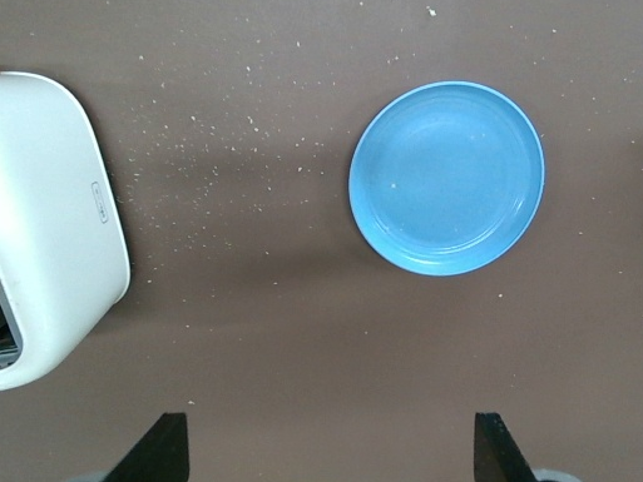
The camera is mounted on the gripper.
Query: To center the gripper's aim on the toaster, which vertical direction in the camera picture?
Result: Up
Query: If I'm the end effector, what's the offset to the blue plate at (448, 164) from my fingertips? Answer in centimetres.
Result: 9.5 centimeters right; 10.9 centimeters up; 34.4 centimeters forward
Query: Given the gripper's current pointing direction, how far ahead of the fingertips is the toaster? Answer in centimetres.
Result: 18.1 centimeters
